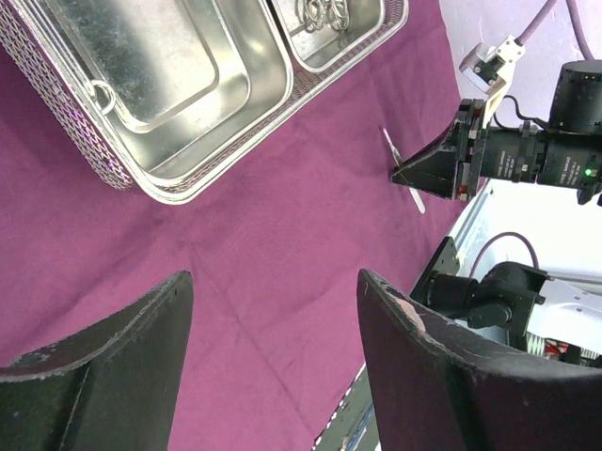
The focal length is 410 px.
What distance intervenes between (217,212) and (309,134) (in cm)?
13.8

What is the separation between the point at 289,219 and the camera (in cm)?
39.8

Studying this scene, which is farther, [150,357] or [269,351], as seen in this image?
[269,351]

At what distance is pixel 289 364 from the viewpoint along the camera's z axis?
1.336ft

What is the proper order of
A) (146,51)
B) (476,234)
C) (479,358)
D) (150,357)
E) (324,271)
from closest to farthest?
(479,358), (150,357), (146,51), (324,271), (476,234)

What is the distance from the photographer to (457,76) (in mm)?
671

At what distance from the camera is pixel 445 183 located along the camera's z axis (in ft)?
1.579

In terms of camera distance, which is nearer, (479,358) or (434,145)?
(479,358)

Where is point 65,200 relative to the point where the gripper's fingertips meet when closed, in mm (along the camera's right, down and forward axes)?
(-139, -35, 100)

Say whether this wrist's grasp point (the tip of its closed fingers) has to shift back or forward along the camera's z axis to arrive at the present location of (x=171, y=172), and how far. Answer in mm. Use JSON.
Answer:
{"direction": "forward", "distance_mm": 139}

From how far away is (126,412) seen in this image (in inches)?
3.18

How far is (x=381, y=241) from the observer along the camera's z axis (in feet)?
1.710

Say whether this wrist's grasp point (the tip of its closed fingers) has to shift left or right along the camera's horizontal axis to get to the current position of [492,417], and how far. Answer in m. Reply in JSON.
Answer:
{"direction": "right", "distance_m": 0.037}

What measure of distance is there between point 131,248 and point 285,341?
0.187m

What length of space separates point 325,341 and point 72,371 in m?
0.407

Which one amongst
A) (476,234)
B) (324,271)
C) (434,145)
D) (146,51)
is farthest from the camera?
(476,234)

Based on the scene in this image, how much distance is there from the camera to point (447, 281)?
0.590m

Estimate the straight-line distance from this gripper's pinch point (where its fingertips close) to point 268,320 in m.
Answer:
0.246

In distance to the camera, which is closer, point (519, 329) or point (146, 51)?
point (146, 51)

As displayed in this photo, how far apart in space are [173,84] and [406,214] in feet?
1.225

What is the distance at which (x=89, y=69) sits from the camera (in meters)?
0.249

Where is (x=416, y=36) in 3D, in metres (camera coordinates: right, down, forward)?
(0.157, -0.259, 0.563)

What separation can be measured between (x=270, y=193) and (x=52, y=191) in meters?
0.185

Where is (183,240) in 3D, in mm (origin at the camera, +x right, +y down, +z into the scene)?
(-92, 11, 313)

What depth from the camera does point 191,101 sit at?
30.6 cm

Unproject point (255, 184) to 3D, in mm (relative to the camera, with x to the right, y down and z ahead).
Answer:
(-41, -37, 364)

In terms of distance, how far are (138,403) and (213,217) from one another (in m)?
0.252
